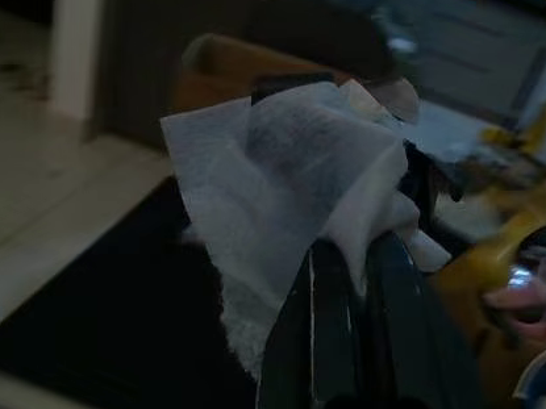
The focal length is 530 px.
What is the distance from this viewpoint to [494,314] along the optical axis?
1049mm

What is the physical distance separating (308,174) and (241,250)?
0.02m

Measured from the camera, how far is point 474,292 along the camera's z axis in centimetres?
108.6

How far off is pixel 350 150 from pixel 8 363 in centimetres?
113.5

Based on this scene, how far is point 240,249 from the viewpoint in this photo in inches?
4.93

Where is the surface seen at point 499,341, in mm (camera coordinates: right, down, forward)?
(430, 259, 1004)

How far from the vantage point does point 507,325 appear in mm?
1029

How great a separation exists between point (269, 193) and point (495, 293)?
1.07 metres

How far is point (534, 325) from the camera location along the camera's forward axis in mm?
1040

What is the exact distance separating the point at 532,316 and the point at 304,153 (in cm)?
109.2

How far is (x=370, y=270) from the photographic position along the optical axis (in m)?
0.09

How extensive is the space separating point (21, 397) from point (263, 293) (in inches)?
41.73

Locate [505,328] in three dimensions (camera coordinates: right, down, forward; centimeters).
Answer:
(44.7, 23.7, 101.2)

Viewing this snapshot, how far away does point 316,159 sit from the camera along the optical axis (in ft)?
0.39

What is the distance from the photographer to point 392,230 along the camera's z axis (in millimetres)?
101

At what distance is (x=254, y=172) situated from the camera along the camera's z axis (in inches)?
5.12

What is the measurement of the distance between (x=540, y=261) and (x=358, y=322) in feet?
4.05

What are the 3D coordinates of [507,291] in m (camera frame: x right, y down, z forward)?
(0.480, 0.178, 1.076)
